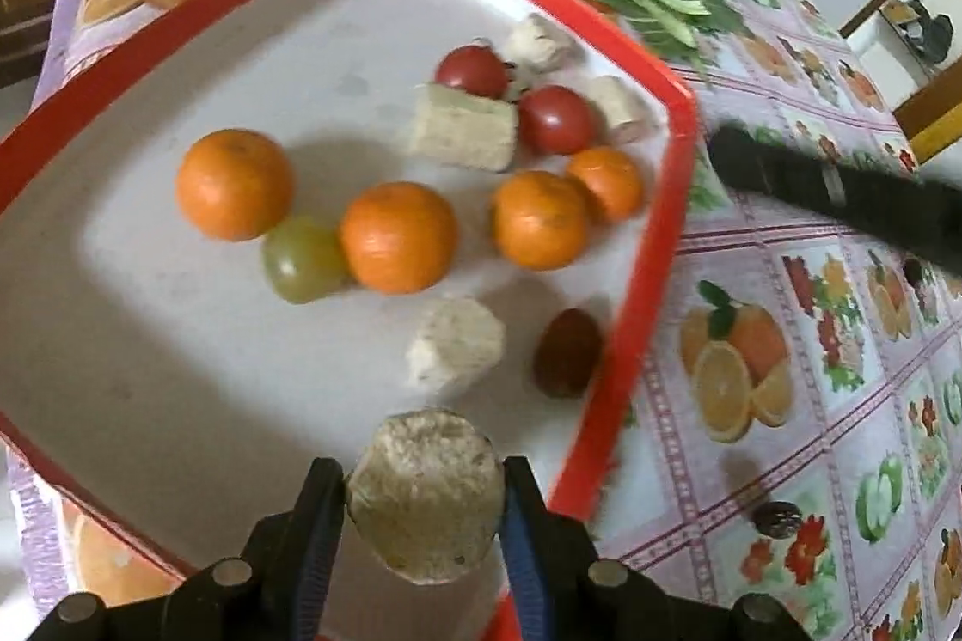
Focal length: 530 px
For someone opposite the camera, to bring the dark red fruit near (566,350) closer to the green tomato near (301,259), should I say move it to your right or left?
Right
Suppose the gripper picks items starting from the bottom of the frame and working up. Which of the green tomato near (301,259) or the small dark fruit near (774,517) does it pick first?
The small dark fruit
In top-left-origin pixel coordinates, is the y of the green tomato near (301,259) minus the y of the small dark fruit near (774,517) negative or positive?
Negative
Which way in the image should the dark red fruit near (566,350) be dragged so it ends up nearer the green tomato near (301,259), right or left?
Left
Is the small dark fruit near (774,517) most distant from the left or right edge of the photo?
Left
